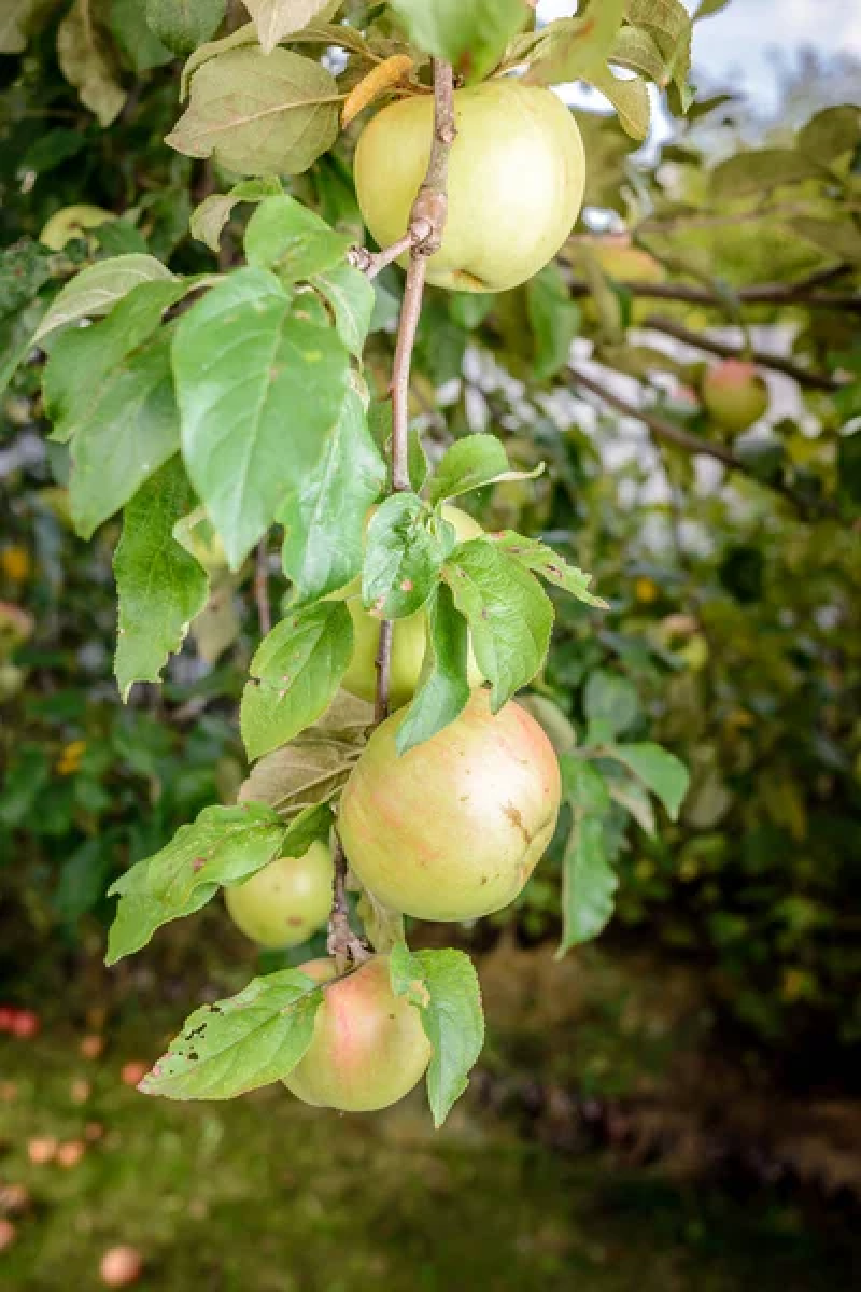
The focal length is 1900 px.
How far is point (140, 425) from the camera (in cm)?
54.4
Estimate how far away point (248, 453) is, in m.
0.51
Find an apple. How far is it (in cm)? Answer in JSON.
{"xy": [453, 812], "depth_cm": 63.0}
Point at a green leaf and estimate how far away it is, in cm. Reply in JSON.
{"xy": [255, 401], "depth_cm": 51.2}
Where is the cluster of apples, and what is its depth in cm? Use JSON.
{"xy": [476, 761], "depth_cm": 63.3}
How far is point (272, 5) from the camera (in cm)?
59.3
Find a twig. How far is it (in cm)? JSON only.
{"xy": [412, 311], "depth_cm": 59.3}
